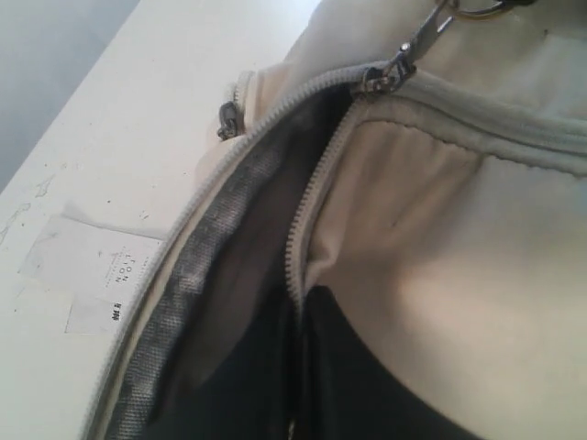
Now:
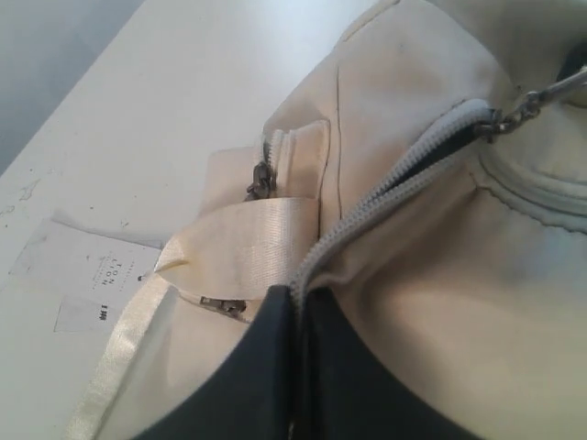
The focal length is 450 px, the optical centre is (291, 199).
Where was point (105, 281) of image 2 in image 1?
[118, 279]
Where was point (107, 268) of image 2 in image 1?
[120, 264]
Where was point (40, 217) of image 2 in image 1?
[52, 213]
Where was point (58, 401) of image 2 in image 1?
[68, 407]
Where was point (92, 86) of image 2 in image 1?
[105, 77]
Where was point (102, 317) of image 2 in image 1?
[115, 317]
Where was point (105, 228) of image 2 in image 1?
[117, 223]
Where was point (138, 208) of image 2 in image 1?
[151, 201]
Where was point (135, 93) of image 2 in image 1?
[148, 82]
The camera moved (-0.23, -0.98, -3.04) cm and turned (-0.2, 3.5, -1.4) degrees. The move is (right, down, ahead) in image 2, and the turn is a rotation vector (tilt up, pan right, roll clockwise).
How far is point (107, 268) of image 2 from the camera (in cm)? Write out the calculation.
In image 1: (120, 264)
Lens distortion: small
With the camera's turn undone = (120, 264) rotated by (0.2, -3.5, 1.4) degrees = (86, 259)
Disparity in x = 86 - 107 = -21 px
Pixels from centre = 86 - 291 = -205 px
Depth = (focal length * move right - pixels from centre * move ahead) / disparity = (450 * (-0.23) - (-205) * (-3.04)) / (-21) = (-103.5 - 623.2) / (-21) = -726.7 / (-21) = 34.6 cm
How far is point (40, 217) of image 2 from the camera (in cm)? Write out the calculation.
In image 1: (52, 213)
Lens distortion: small
With the camera's turn undone = (52, 213) rotated by (0.2, -3.5, 1.4) degrees = (15, 206)
Disparity in x = 15 - 40 = -25 px
Pixels from centre = 15 - 291 = -276 px
Depth = (focal length * move right - pixels from centre * move ahead) / disparity = (450 * (-0.23) - (-276) * (-3.04)) / (-25) = (-103.5 - 839.04) / (-25) = -942.54 / (-25) = 37.7 cm
